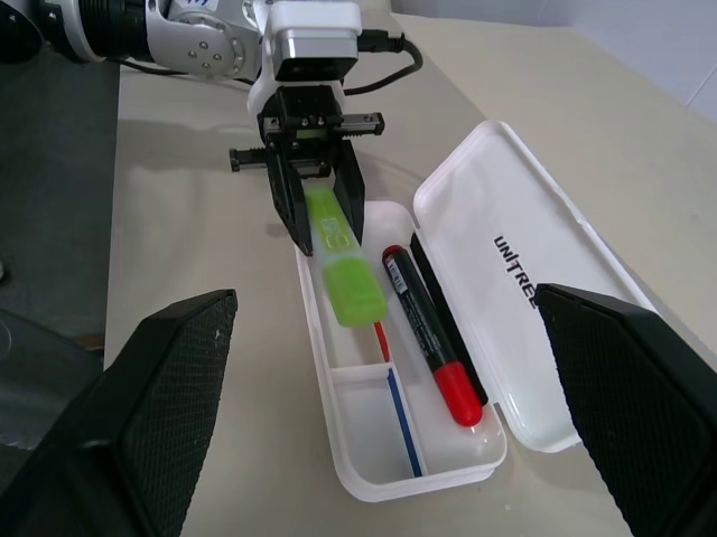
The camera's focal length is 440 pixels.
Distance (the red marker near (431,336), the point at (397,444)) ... 2.6in
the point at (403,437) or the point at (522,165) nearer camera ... the point at (403,437)
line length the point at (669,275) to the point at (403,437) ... 11.1in
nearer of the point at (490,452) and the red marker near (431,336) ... the point at (490,452)
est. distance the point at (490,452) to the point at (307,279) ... 5.8in
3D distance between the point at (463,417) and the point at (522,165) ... 6.2in
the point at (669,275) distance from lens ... 14.3in
